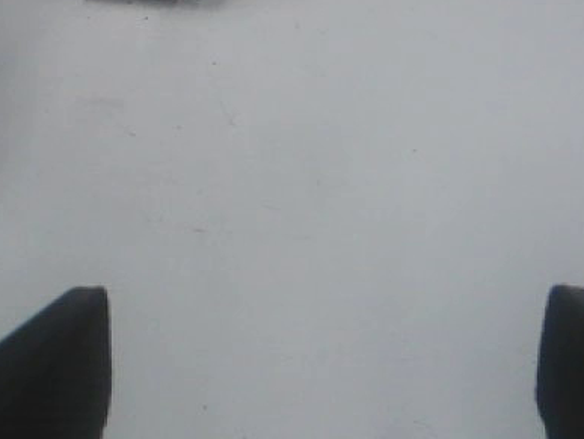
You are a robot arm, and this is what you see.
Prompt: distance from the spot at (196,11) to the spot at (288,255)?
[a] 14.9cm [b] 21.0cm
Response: [b] 21.0cm

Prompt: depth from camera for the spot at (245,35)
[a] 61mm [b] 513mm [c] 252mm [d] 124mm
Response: [b] 513mm

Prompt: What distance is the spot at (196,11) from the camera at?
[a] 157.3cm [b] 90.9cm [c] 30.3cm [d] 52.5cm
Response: [d] 52.5cm

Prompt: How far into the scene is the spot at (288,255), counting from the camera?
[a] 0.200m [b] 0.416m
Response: [b] 0.416m

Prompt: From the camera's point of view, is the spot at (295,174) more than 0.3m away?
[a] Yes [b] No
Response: [a] Yes

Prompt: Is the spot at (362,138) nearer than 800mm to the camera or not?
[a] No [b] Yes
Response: [b] Yes

